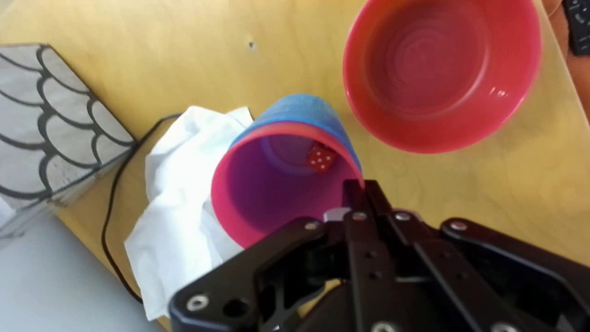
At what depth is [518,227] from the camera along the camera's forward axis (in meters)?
0.306

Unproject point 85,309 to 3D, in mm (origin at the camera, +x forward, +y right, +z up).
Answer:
(357, -222, -150)

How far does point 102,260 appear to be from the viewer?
1.211 feet

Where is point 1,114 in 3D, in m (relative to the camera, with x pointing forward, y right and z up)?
(0.221, -0.192, 0.035)

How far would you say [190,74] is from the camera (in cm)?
28.6

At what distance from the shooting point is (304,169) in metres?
0.259

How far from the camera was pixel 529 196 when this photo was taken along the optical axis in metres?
0.293

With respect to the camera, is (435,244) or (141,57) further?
(141,57)

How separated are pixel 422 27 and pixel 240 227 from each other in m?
0.193

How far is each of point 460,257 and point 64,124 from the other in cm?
28.0

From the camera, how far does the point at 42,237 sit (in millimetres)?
356

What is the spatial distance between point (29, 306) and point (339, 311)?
1.201 ft

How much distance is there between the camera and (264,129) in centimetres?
15.9

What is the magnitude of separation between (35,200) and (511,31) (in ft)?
1.046

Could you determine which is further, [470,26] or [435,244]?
[470,26]

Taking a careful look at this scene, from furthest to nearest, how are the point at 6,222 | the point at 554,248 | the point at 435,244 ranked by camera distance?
the point at 554,248 → the point at 6,222 → the point at 435,244

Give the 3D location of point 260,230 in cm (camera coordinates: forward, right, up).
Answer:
(19.4, -2.1, -3.6)

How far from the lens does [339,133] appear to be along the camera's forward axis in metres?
0.181

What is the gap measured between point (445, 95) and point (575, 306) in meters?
0.202

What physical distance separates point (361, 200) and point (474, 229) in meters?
0.044

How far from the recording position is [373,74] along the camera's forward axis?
0.863ft

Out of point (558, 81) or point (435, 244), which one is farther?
point (558, 81)

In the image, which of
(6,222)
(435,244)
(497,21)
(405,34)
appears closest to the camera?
(435,244)
